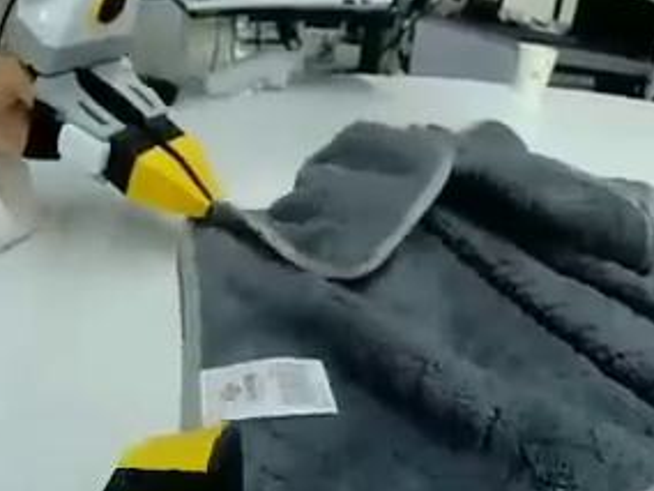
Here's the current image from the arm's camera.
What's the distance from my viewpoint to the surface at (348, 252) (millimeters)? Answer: 240mm
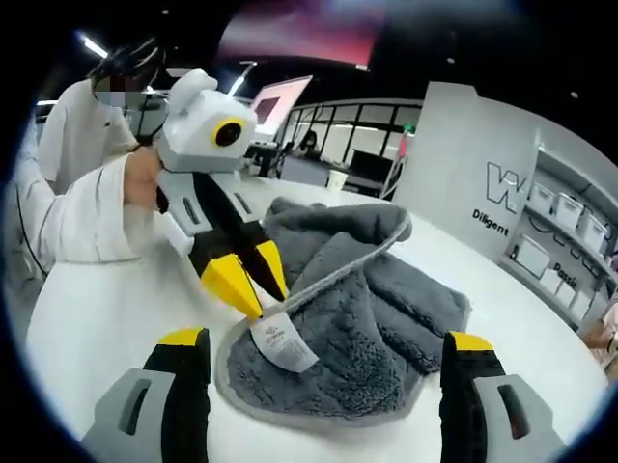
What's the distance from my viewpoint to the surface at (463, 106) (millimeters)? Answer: 1779mm
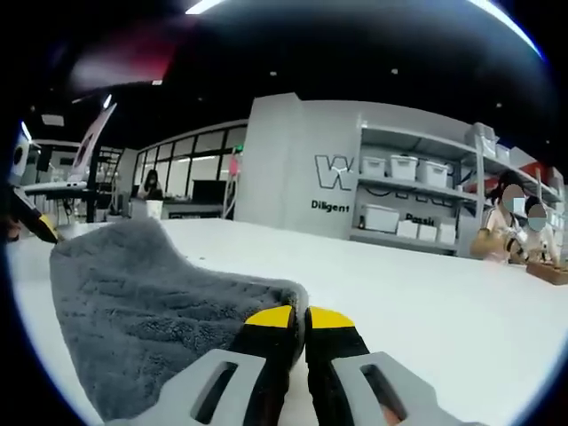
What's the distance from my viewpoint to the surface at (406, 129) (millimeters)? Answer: 2114mm
